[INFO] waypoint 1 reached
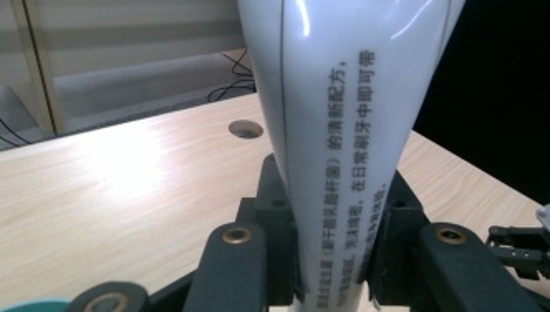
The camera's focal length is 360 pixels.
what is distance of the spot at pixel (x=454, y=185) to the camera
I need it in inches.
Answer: about 19.2 inches
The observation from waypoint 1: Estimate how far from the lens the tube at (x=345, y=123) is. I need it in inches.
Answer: about 2.3 inches
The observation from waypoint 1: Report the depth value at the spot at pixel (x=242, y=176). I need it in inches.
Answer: about 16.9 inches
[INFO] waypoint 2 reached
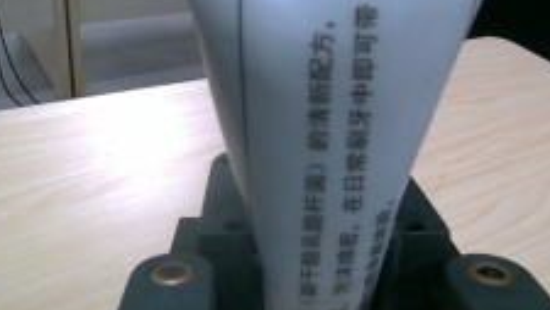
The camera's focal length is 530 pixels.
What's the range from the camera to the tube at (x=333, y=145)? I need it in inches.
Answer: about 2.4 inches
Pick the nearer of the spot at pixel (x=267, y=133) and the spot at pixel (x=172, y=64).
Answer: the spot at pixel (x=267, y=133)
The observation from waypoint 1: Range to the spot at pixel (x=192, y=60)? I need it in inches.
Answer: about 77.0 inches
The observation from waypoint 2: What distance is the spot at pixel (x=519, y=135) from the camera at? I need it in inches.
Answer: about 18.7 inches
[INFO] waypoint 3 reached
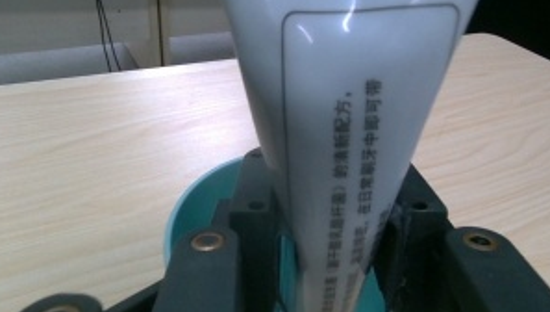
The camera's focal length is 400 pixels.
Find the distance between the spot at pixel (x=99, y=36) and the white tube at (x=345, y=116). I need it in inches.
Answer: about 55.4 inches
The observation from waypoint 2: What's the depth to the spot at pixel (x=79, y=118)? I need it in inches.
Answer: about 15.4 inches
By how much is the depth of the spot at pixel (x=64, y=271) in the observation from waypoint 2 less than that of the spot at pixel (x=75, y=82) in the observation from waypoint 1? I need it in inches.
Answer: 50.1 inches
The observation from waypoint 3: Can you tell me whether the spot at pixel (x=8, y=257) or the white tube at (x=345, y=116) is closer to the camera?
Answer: the white tube at (x=345, y=116)
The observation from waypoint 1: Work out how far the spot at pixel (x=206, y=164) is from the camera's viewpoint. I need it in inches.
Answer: about 17.3 inches
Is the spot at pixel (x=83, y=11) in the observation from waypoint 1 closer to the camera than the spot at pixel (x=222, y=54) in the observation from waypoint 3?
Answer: yes
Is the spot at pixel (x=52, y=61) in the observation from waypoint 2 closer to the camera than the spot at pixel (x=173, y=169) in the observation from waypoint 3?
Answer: no
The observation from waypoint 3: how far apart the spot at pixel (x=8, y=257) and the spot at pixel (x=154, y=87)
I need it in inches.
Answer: about 8.0 inches
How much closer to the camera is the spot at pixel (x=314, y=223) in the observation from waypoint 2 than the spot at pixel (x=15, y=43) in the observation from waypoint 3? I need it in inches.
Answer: 44.2 inches
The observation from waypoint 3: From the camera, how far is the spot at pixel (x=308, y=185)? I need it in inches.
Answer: about 2.7 inches
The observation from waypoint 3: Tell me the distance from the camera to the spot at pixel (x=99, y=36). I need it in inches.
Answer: about 50.7 inches
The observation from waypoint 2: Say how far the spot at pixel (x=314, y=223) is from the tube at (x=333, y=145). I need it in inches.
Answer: about 0.5 inches
